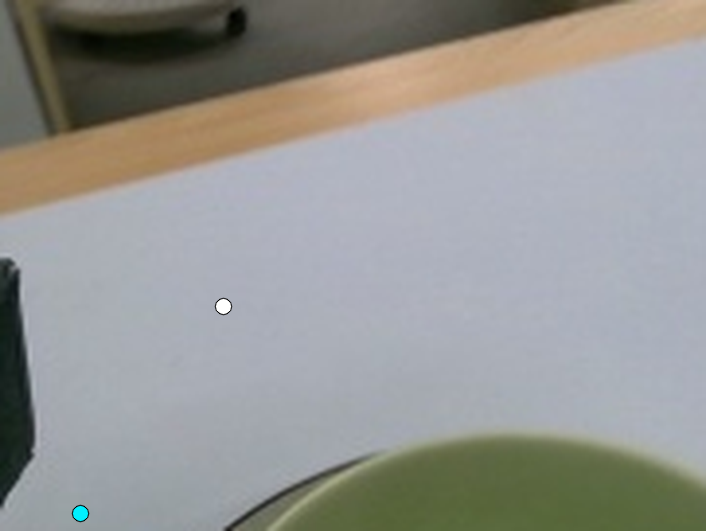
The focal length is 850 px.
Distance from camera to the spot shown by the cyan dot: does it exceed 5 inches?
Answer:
yes
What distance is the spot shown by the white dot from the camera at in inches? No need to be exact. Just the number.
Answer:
12
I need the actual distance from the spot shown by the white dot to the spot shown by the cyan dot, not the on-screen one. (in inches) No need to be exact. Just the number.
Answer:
4
